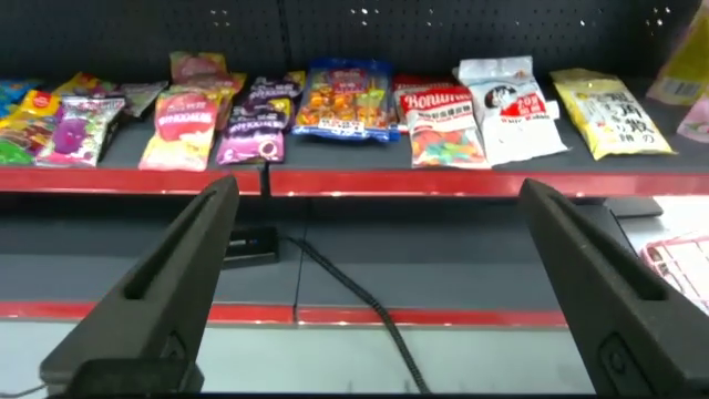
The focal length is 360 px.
A string stretched from the surface at [350, 235] to the surface at [319, 214] would measure 112 mm.
A string stretched from the surface at [655, 251] to the surface at [486, 28] would measure 750 mm.
A string stretched from the surface at [547, 361] to the surface at [145, 155] would measure 960 mm.
Between the surface at [145, 155] and the surface at [655, 251], the one closer to the camera is the surface at [145, 155].
